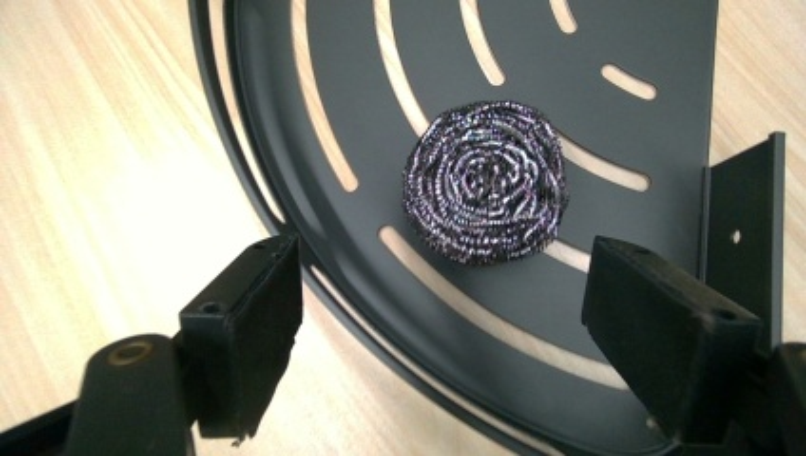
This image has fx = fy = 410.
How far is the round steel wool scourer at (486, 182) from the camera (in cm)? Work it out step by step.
Real size: about 5.5 cm
Edges: (404, 194), (564, 172)
Apparent size = sqrt((564 - 404)^2 + (194 - 172)^2) = 162 px
Depth = focal length * real size / apparent size = 410 * 5.5 / 162 = 13.9 cm
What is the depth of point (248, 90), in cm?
18.9
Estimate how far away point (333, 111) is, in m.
0.187
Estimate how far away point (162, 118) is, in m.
0.195
